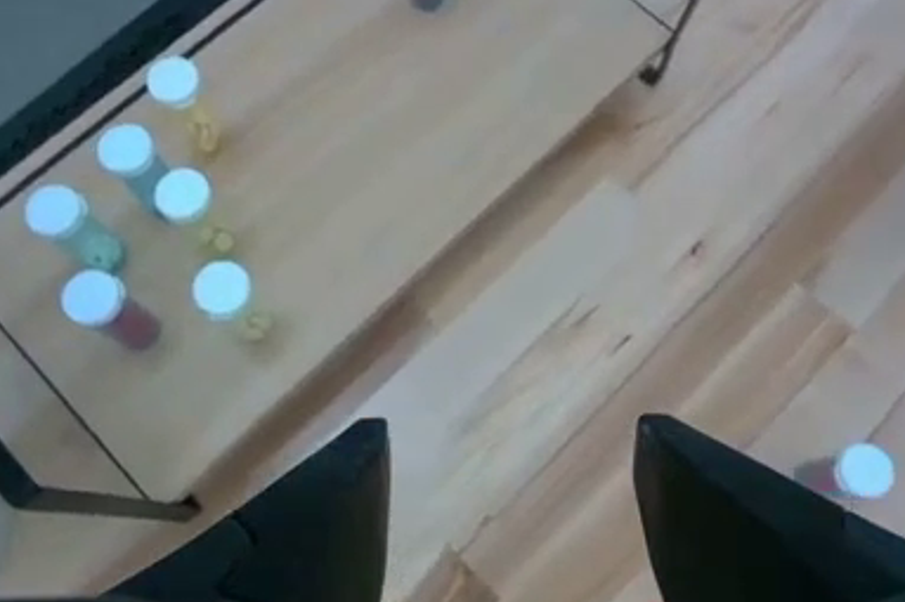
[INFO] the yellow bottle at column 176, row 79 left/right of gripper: left
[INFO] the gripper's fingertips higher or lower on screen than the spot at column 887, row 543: higher
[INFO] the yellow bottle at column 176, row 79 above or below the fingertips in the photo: above
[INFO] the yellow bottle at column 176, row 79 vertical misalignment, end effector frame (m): 0.038 up
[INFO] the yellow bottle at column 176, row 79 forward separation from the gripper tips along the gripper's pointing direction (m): 0.310
